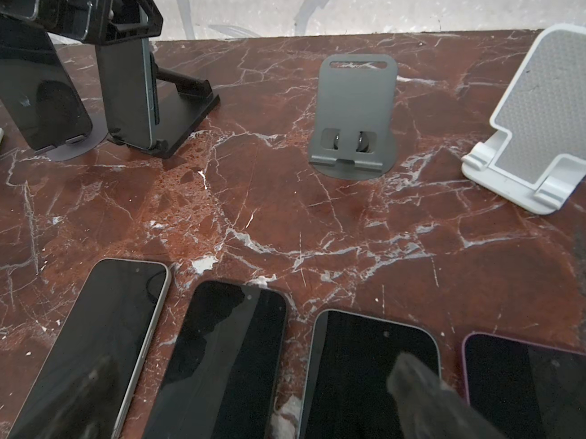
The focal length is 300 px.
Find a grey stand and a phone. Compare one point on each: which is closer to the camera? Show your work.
Grey stand: at (351, 147), depth ≈ 25.0 cm
Phone: at (207, 421), depth ≈ 17.6 cm
Compare the depths: 17.6 < 25.0
Closer: phone
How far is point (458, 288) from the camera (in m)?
0.202
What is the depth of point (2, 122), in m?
0.457
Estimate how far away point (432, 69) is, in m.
0.352
